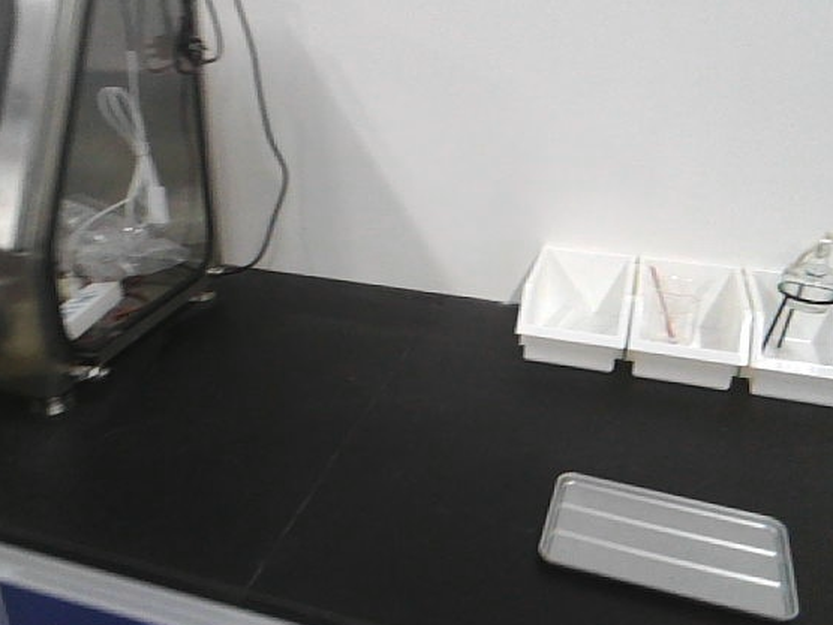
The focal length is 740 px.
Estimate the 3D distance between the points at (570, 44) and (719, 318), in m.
0.504
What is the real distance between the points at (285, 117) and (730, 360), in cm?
84.8
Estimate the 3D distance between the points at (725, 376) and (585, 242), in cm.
32.4
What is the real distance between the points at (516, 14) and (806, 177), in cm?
50.1
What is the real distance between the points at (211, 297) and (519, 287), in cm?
54.7
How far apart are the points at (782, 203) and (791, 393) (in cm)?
30.5
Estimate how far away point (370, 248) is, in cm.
137.8
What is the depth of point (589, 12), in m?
1.111
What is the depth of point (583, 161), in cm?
119.3
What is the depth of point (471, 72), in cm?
119.1
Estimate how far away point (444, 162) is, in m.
1.267
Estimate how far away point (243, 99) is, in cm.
134.4
